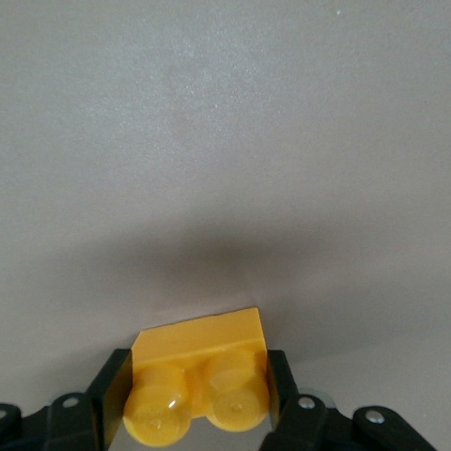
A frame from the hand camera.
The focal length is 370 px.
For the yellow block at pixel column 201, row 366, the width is 0.053m.
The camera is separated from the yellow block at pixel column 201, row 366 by 0.146m.
